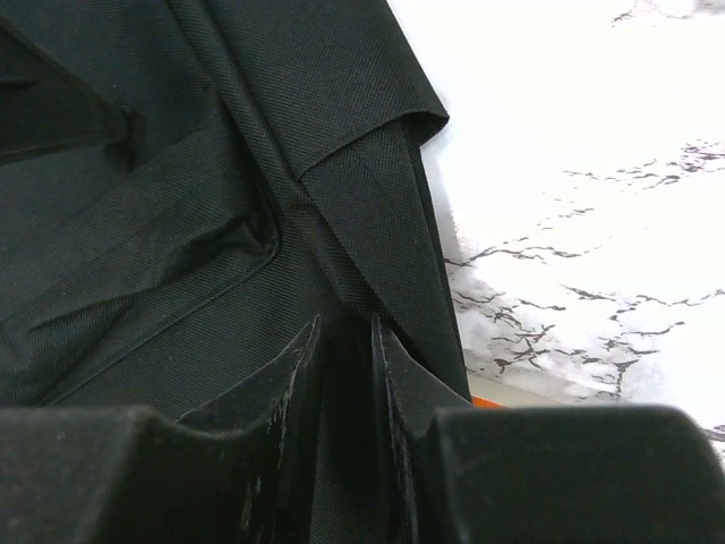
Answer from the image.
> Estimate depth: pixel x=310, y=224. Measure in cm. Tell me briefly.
Approximately 14.9 centimeters.
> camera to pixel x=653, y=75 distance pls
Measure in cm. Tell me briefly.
Approximately 15.2 centimeters.
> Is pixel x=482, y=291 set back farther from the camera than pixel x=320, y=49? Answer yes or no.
Yes
